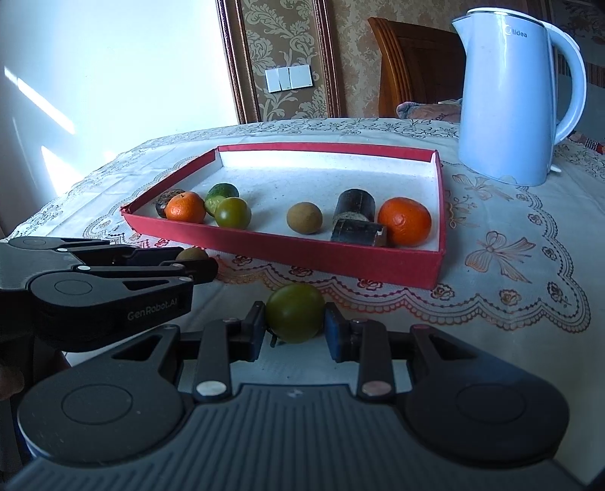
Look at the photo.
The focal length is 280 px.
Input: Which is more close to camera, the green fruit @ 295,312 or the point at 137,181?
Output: The green fruit @ 295,312 is closer.
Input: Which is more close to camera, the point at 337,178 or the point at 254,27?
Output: The point at 337,178 is closer.
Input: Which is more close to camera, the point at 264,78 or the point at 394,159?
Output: The point at 394,159 is closer.
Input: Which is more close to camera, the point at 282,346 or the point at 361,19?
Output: The point at 282,346 is closer.
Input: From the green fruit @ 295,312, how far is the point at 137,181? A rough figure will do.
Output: The distance is about 47 centimeters.
